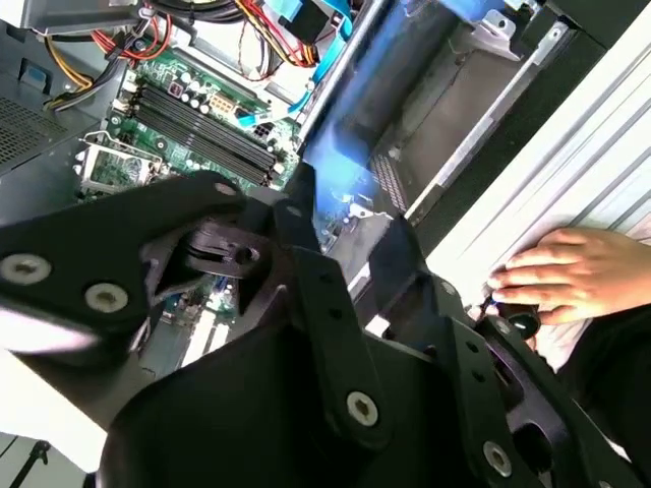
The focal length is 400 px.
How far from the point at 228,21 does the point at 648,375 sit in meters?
0.787

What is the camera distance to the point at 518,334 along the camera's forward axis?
11.9cm

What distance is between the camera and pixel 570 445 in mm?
86

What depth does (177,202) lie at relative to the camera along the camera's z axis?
0.093m

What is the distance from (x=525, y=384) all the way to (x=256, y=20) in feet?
0.877

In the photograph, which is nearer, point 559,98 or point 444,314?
point 444,314

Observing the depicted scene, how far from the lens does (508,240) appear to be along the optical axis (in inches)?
17.50

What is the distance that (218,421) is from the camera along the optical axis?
0.061 meters

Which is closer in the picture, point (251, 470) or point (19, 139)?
point (251, 470)

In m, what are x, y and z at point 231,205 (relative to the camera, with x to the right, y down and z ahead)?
(-0.023, -0.009, 0.102)

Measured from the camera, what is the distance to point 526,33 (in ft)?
0.622

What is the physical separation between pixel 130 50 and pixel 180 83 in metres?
0.045

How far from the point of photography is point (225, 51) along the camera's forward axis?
343mm

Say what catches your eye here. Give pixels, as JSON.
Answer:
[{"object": "disk", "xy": [356, 92]}]

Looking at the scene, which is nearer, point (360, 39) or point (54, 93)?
point (360, 39)

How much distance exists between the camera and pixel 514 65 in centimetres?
21.8

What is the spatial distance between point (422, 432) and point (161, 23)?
0.363 metres

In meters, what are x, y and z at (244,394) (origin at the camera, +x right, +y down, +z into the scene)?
(-0.013, 0.025, 0.067)
